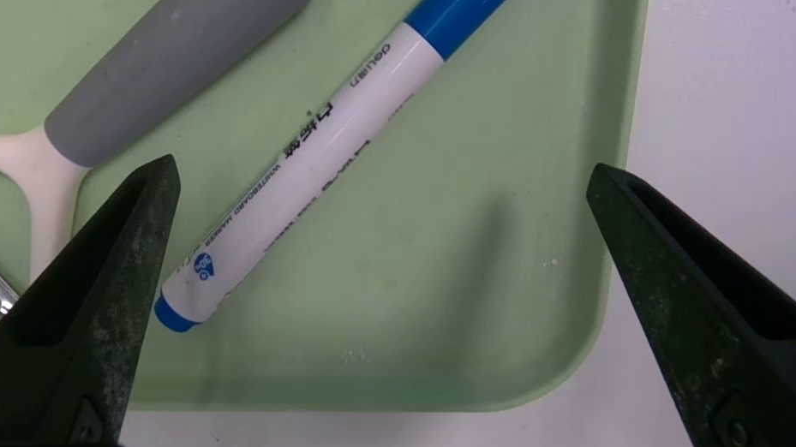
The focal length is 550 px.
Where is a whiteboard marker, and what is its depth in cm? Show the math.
Location: (348, 122)
Edges: (328, 102), (370, 141)
Apparent span = √((370 - 328)² + (141 - 102)²) = 57 px
Actual span ≈ 1.5 cm
Depth = focal length · actual span / apparent span = 550 · 1.5 / 57 = 14.5 cm
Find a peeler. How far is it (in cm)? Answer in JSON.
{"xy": [175, 54], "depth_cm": 13.8}
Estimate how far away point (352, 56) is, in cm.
15.4
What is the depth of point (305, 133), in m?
0.15
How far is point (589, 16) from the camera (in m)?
0.15
